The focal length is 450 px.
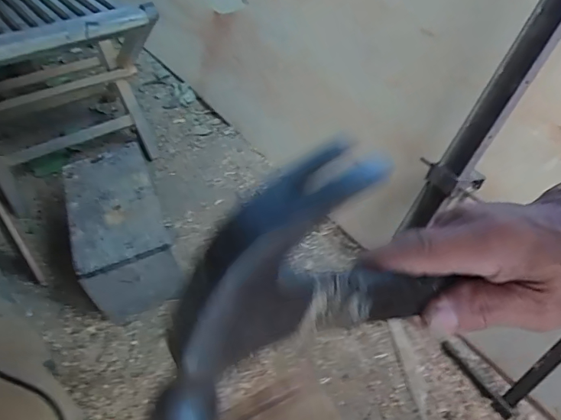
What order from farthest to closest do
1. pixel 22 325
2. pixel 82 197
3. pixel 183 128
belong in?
pixel 183 128 > pixel 82 197 > pixel 22 325

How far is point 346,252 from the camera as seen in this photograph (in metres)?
1.09

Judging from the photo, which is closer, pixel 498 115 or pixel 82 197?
pixel 498 115

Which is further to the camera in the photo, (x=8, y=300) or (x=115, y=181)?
(x=115, y=181)

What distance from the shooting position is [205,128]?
5.043ft

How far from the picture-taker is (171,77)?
190.3 centimetres

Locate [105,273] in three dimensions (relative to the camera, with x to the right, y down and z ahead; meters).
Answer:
(-0.337, 0.122, 0.871)

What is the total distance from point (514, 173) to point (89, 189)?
0.88 metres

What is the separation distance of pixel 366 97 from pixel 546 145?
1.413 feet

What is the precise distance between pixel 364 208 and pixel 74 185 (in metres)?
0.68

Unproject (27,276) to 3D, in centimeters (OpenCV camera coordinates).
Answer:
(-58.8, 15.6, 105.2)

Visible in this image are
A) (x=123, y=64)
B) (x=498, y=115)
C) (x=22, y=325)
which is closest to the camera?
(x=498, y=115)

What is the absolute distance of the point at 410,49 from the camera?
102.2cm

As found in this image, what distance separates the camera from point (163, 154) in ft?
4.60

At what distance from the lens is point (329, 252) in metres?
1.09

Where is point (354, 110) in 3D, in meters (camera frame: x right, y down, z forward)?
(0.180, -0.243, 1.101)

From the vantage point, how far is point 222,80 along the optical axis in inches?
61.06

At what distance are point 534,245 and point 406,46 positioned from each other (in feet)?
3.03

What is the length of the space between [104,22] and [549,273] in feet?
3.55

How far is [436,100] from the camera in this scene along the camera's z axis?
1075mm

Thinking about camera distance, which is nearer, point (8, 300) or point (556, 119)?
point (556, 119)

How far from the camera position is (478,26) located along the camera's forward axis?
1011 mm

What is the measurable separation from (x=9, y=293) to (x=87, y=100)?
3.002ft
